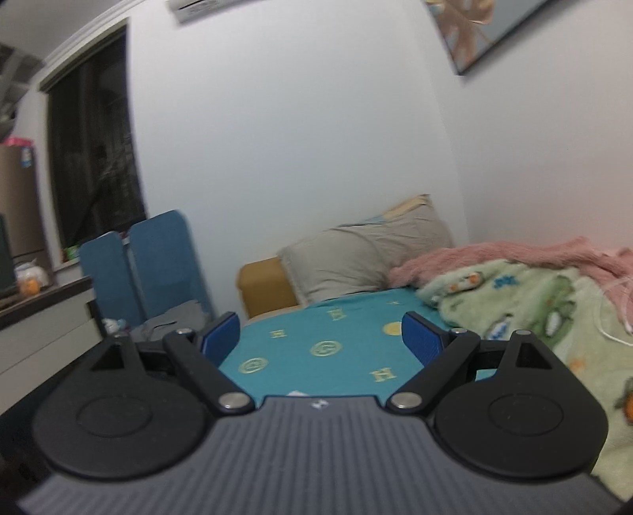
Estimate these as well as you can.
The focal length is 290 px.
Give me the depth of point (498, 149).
The depth is 91.3 cm.
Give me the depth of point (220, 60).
The depth is 124.7 cm.
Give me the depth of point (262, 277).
The depth is 123.8 cm.
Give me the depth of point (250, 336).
The depth is 95.1 cm.
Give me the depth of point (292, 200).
The depth is 133.3 cm.
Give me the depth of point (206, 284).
The depth is 140.0 cm.
